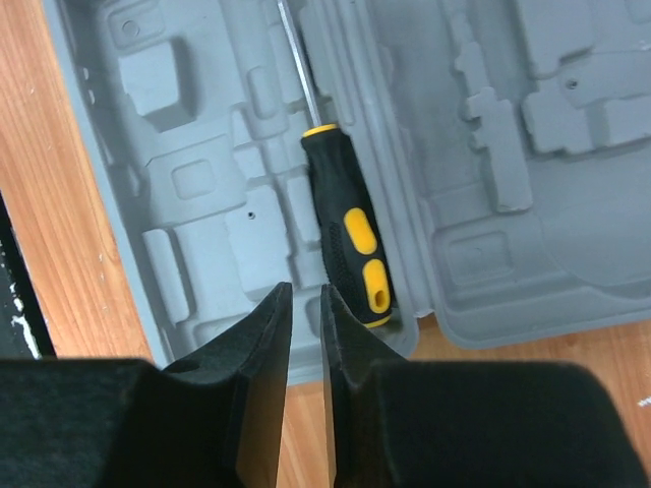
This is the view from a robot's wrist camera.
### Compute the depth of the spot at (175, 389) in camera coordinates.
~1.6 in

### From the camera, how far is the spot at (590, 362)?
~6.8 in

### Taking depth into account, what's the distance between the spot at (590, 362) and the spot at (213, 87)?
~8.2 in

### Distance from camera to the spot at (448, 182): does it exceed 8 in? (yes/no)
no

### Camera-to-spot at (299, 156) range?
~6.7 in

